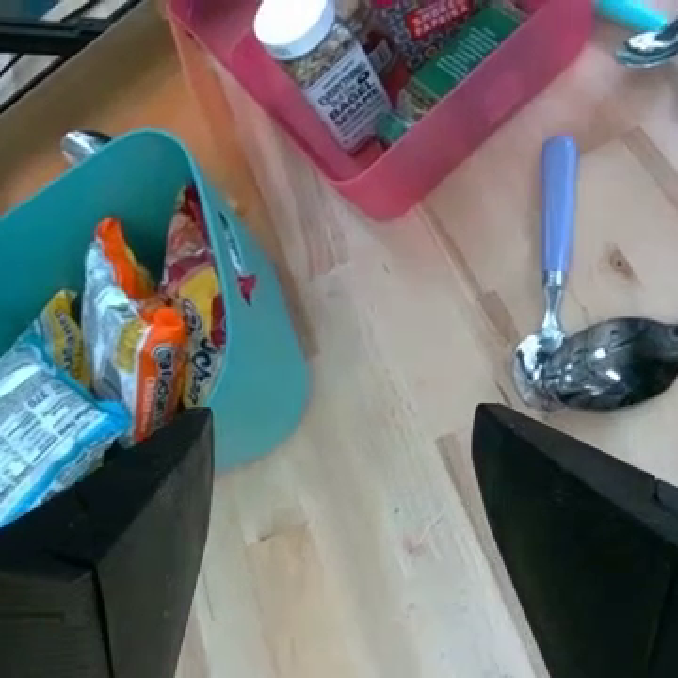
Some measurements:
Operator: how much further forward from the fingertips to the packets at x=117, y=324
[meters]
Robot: 0.224
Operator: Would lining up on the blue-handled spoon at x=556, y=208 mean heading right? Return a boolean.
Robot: true
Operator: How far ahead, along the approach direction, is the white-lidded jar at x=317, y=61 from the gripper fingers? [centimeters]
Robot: 27.5
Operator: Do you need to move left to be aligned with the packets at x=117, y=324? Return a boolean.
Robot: true
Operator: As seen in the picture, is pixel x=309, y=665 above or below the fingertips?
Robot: below
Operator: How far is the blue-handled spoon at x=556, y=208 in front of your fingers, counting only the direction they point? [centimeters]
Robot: 24.7
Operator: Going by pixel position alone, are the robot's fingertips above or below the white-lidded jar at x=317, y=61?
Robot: below
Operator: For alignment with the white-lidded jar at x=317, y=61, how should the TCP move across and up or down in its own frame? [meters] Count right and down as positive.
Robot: [-0.001, -0.079]
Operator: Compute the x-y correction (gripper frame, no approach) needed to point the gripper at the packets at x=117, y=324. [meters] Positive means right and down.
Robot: [-0.110, 0.057]
